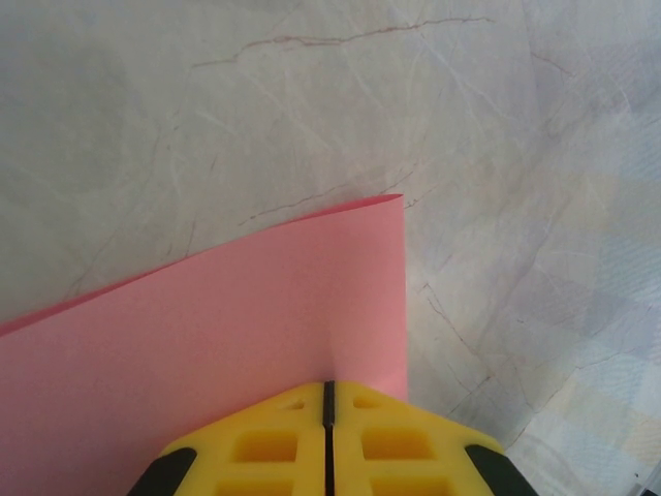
distance from camera to the sheet @ [207, 331] - 6.9 centimeters
fingertip line-up move for the sheet @ [207, 331] - 2.1 centimeters left / 2.9 centimeters up
